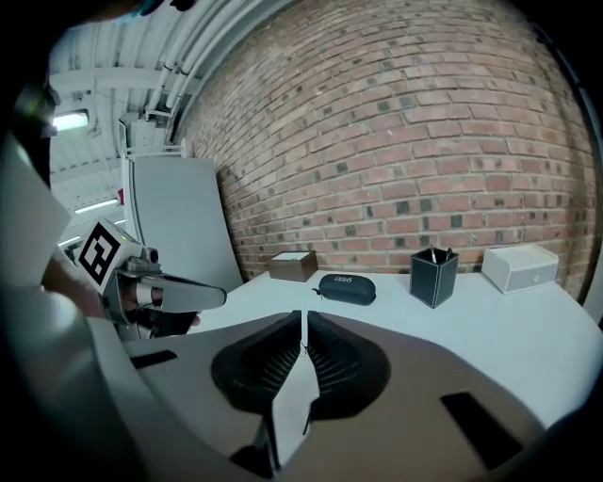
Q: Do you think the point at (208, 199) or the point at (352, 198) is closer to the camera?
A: The point at (352, 198), I think.
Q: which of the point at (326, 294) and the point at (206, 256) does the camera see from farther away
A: The point at (206, 256) sits farther back.
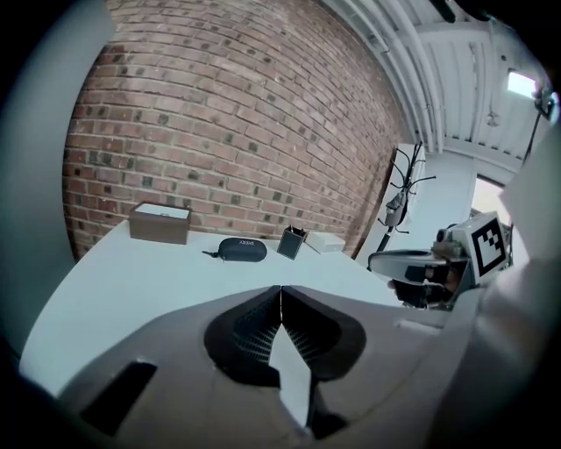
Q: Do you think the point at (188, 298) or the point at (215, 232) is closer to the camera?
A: The point at (188, 298), I think.
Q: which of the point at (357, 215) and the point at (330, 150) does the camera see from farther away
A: The point at (357, 215) sits farther back.
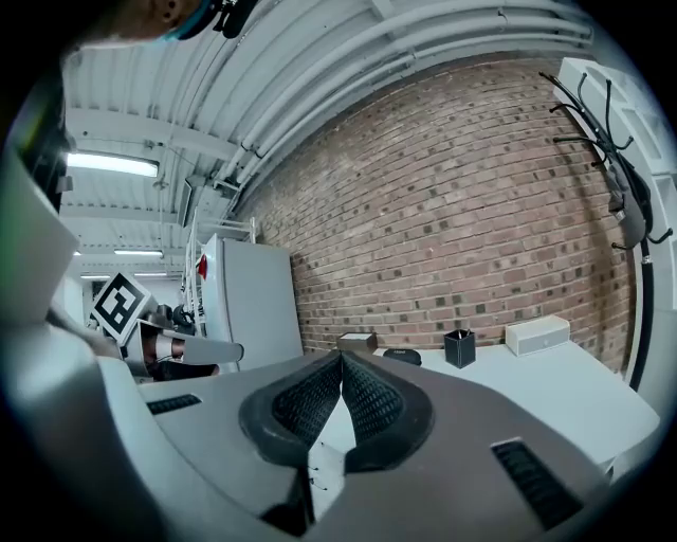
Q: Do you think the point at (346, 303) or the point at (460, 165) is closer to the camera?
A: The point at (460, 165), I think.
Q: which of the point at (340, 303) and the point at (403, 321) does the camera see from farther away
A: The point at (340, 303) sits farther back.
